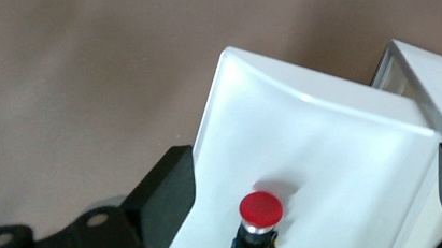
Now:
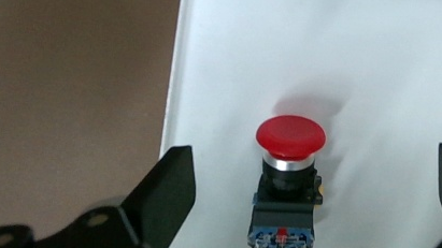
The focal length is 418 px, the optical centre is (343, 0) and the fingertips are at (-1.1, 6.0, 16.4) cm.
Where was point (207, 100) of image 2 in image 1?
[210, 175]
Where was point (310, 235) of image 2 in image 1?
out of view
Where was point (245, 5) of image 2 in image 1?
[244, 122]
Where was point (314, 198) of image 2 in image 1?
out of view
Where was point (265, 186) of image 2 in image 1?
[240, 238]
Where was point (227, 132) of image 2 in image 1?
[221, 195]
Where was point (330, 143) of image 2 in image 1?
[287, 211]
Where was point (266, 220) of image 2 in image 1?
out of view
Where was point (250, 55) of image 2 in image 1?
[242, 152]
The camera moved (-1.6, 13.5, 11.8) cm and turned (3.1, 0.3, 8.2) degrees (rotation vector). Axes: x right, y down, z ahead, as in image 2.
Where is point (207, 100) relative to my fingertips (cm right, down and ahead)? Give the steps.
Same point in image 1: (210, 175)
Lens distortion: small
Corrected for the turn = (210, 175) rotated by (-3.1, -0.3, -8.2) degrees = (233, 220)
Shift in y = 220 - 100 = 120 px
Pixels from centre = 220 - 0 = 220 px
Depth = (focal length * move down - pixels from centre * move ahead) / shift = (418 * 13.5 - 220 * 11.8) / 120 = (5643 - 2596) / 120 = 3047 / 120 = 25.4 cm
Right of the camera = (x - centre x) * depth / focal length = (207 - 343) * 25.4 / 418 = -8.3 cm
Down from the camera = (y - centre y) * depth / focal length = (100 - 0) * 25.4 / 418 = 6.1 cm
Offset = (right, down, depth) - fingertips = (-8.3, 6.1, 25.4) - (-1.1, 6.0, 16.4) = (-7.2, 0.1, 9.0) cm
Between the fingers? no
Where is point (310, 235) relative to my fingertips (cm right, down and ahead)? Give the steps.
Same point in image 1: out of view, so can't triangulate
Depth: about 23.2 cm
Right of the camera: about -1.9 cm
Down from the camera: about 13.2 cm
Offset = (right, down, depth) - fingertips = (-1.9, 13.2, 23.2) - (-1.1, 6.0, 16.4) = (-0.8, 7.2, 6.8) cm
Between the fingers? no
